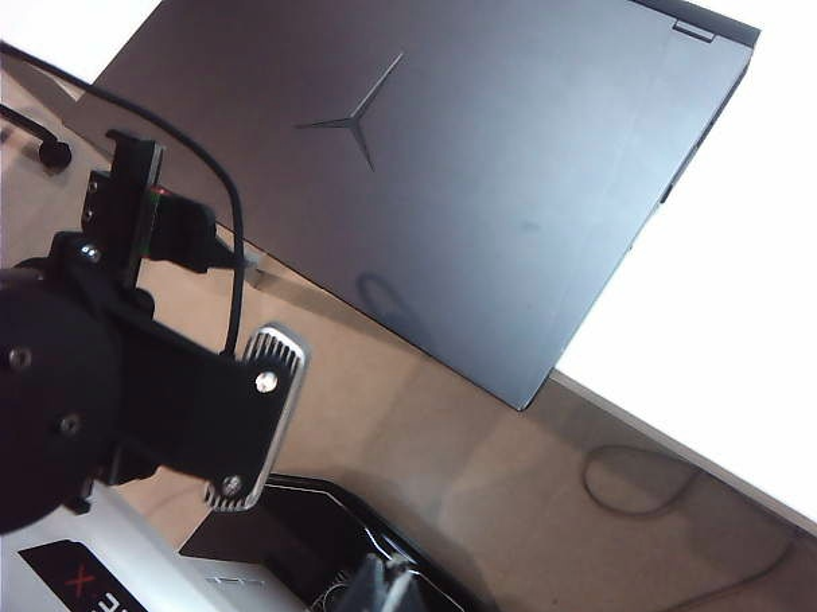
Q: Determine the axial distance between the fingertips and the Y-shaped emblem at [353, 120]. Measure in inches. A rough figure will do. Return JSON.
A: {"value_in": 12}
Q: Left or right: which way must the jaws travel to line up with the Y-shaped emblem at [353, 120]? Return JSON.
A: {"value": "left"}
